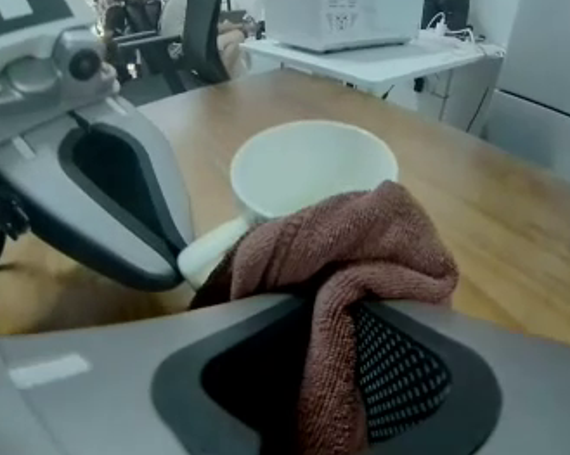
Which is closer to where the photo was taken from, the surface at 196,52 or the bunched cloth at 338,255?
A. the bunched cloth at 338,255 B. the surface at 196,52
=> A. the bunched cloth at 338,255
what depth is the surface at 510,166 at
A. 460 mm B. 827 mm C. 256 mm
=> C. 256 mm
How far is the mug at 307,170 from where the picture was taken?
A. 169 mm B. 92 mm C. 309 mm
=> A. 169 mm
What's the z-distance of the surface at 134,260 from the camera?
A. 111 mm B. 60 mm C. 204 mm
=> A. 111 mm
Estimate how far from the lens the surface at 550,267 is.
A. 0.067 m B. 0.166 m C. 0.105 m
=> B. 0.166 m
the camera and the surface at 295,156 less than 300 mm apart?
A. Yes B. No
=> A. Yes
